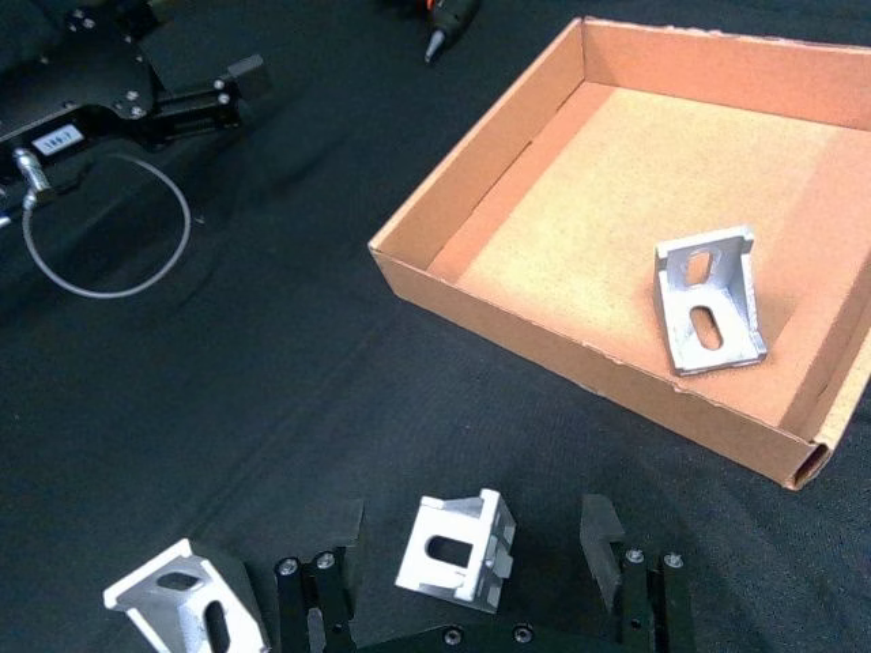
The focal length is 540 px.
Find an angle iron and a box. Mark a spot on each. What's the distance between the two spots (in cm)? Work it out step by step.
Angle iron: at (456, 548), depth ≈ 21.2 cm
Box: at (545, 328), depth ≈ 21.3 cm
Difference across the image ≈ 9.4 cm
Depth difference = 21.3 − 21.2 = 0.1 cm
Total distance = √(difference across the image² + depth difference²) = √(9.4² + 0.1²) = 9.4 cm
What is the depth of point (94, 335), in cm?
33.8
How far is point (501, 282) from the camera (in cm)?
27.7
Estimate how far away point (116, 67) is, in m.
0.268
